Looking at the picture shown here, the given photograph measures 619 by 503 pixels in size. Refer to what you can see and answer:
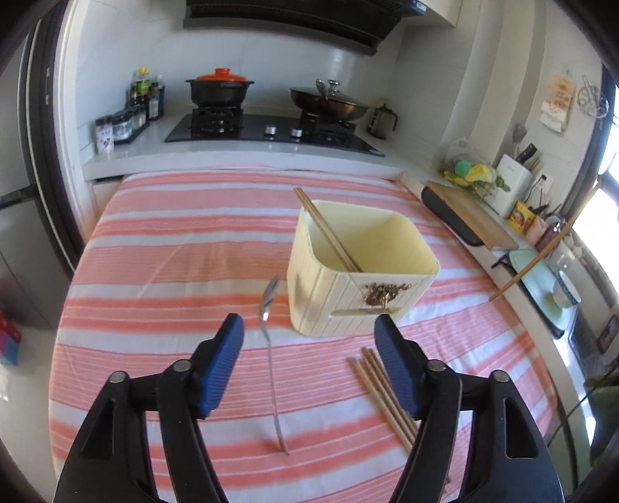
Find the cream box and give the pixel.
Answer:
(360, 267)

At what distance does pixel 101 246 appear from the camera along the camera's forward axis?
0.305 metres

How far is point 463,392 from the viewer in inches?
2.49

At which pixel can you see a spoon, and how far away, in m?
[270,348], 0.271 m

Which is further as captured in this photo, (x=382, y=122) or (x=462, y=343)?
(x=382, y=122)

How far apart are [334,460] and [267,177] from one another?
598mm

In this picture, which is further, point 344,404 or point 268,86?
point 268,86

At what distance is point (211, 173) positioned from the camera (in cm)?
54.7

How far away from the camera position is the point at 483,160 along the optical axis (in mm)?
751

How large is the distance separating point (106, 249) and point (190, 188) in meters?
0.245

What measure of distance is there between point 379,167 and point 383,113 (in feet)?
1.818

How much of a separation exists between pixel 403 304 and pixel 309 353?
130 mm

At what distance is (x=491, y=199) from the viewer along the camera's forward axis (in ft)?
2.556

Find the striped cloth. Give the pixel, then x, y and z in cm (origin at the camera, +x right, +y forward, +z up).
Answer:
[173, 240], at (-22.6, 35.9, 2.6)

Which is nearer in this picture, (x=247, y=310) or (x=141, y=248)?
(x=247, y=310)

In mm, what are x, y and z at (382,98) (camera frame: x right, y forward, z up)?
(415, 1067, 875)

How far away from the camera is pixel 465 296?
0.413 metres

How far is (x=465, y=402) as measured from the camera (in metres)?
0.061

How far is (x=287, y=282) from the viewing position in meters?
0.343

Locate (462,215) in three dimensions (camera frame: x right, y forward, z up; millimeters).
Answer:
(431, 556, 112)
